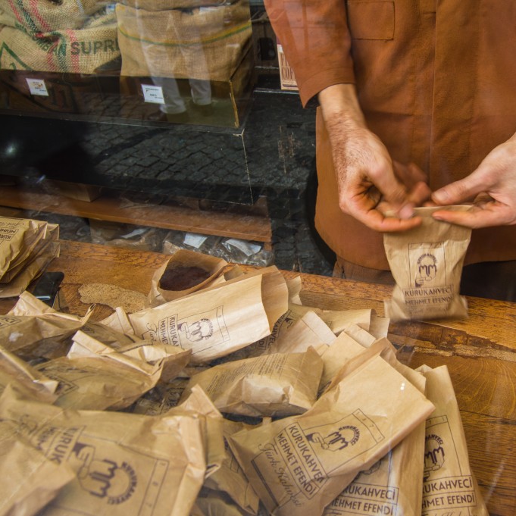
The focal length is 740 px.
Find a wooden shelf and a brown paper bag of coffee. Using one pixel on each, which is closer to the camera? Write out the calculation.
Wooden shelf: at (120, 210), depth ≈ 145.6 cm
Brown paper bag of coffee: at (218, 315), depth ≈ 83.1 cm
Comparison: 83.1 < 145.6
Closer: brown paper bag of coffee
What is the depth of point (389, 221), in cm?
89.0
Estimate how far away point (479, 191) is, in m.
0.899
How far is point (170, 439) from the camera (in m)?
0.635
